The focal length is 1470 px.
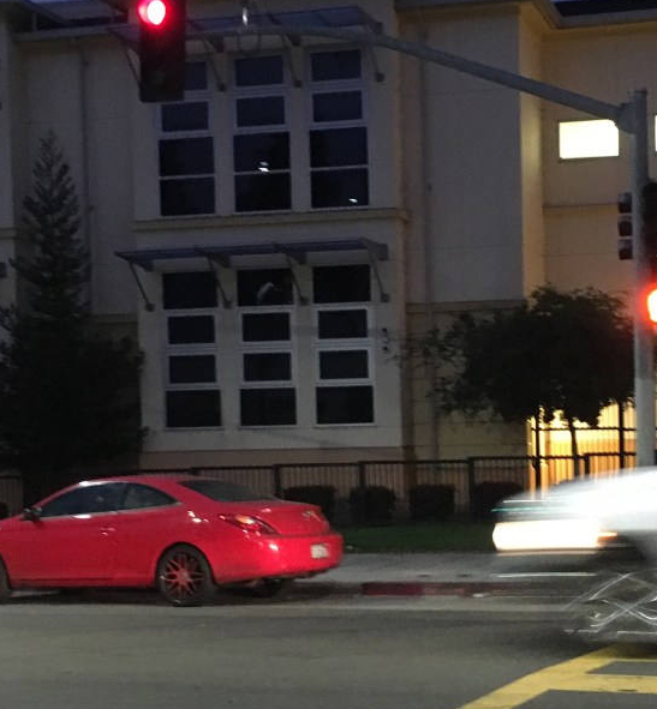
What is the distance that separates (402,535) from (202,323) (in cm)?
910

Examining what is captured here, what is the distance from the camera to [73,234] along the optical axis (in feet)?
100.0

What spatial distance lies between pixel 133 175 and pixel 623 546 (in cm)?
2134

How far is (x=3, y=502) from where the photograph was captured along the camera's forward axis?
1135 inches

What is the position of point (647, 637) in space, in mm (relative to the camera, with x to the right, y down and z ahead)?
(2221, 1971, 10236)

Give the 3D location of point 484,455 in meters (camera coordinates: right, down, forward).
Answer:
(3.02, 1.95, 28.51)

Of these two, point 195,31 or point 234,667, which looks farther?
point 195,31

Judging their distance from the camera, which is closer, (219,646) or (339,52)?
(219,646)

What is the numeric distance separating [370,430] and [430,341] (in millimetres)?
2287

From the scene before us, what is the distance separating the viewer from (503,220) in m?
28.7

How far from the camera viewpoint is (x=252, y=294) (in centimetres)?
2959

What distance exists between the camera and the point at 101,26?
30355 millimetres

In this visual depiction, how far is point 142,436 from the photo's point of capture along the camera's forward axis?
29596mm

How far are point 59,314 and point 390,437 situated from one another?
693 cm

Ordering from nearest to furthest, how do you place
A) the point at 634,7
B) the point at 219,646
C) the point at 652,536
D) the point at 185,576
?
the point at 652,536
the point at 219,646
the point at 185,576
the point at 634,7

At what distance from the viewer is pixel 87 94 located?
30868 mm

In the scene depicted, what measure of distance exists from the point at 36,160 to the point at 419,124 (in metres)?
8.06

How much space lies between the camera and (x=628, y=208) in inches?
639

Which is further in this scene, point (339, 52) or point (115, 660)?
point (339, 52)

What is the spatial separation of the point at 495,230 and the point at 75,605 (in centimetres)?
1500

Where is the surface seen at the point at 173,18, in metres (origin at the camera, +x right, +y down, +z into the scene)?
(-1.57, -3.40, 14.85)

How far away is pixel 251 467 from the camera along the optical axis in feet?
89.5

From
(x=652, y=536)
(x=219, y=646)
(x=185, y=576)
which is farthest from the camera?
(x=185, y=576)
